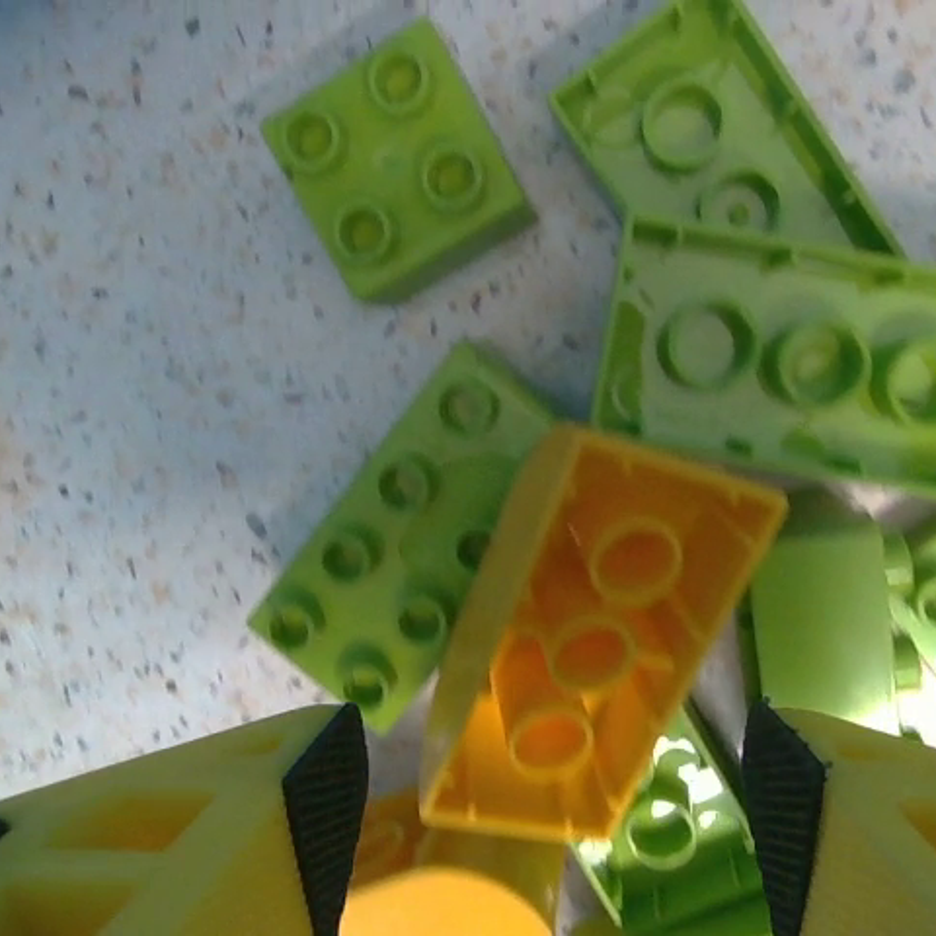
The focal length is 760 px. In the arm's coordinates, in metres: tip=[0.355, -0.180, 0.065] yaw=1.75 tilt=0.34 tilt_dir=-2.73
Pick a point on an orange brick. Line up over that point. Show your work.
Orange brick: pixel (603, 624)
Where the gripper would land: (565, 686)
Gap right in the picture ≈ 0.006 m
Gap up in the picture ≈ 0.009 m
Picture right, in the arm's axes = (cos(yaw), sin(yaw)) = (cos(1.75), sin(1.75)) = (-0.178, 0.984)
Picture up, in the arm's axes = (-sin(yaw), cos(yaw)) = (-0.984, -0.178)
Move = gap right · picture right + gap up · picture up = 0.006 · (-0.178, 0.984) + 0.009 · (-0.984, -0.178) = (-0.010, 0.004) m
Target = tip + move = (0.355, -0.180) + (-0.010, 0.004) = (0.345, -0.176) m
Length of the move = √((-0.010)² + 0.004²) = 0.011 m
Already lined up (within 0.02 m)? 0.011 < 0.02, so yes
